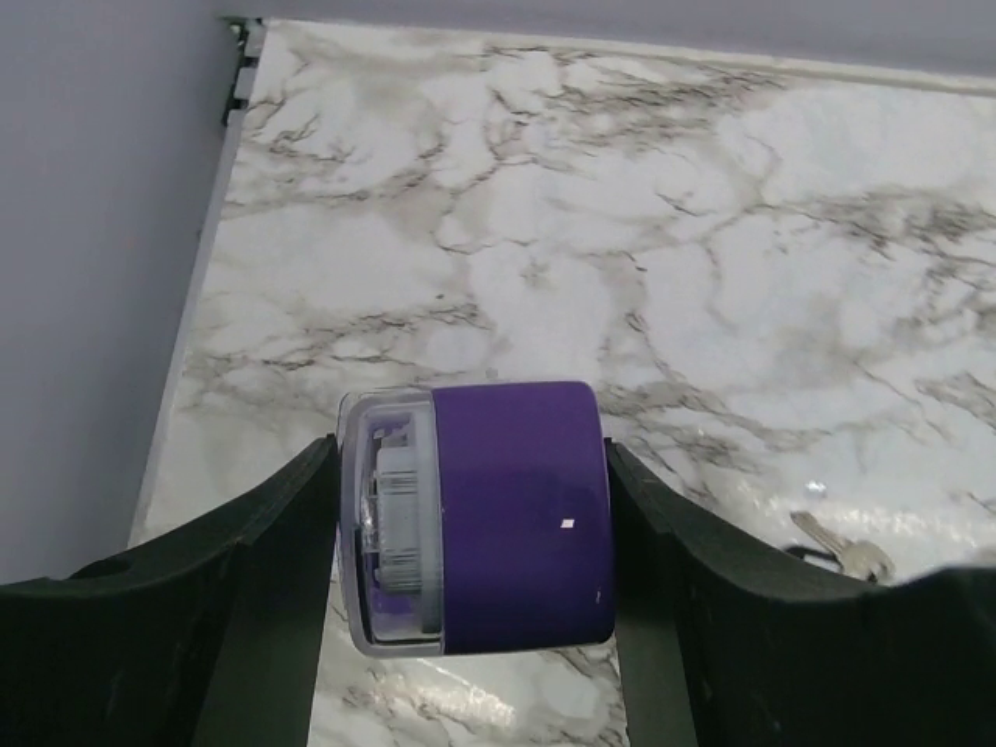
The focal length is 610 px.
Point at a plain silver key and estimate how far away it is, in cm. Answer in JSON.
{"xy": [862, 561], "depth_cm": 30.3}
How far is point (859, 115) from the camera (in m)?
0.334
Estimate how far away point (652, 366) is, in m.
0.326
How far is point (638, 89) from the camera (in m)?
0.348
